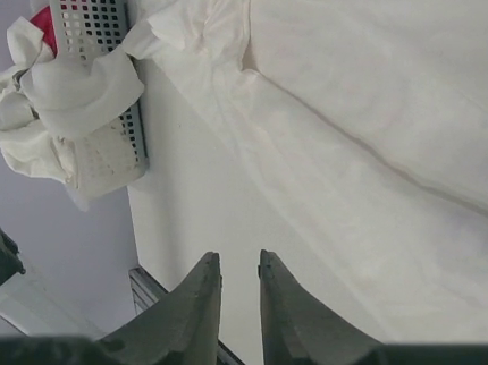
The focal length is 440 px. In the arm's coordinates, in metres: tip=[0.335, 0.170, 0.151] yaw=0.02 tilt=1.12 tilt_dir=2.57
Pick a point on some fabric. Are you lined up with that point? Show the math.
Fabric: at (400, 82)
Where the gripper would land if it went straight down: (480, 194)
Gap right in the image ≈ -0.056 m
Gap up in the image ≈ 0.048 m
Image right, in the arm's axes = (cos(yaw), sin(yaw)) = (cos(0.02), sin(0.02)) = (1.000, 0.020)
Image up, in the arm's axes = (-sin(yaw), cos(yaw)) = (-0.020, 1.000)
Move = gap right × image right + gap up × image up = -0.056 × (1.000, 0.020) + 0.048 × (-0.020, 1.000) = (-0.057, 0.047) m
New position = tip + move = (0.335, 0.170) + (-0.057, 0.047) = (0.278, 0.217) m
Length of the move = √((-0.057)² + 0.047²) = 0.074 m
Lined up (within 0.02 m)? 0.074 ≥ 0.02, so no
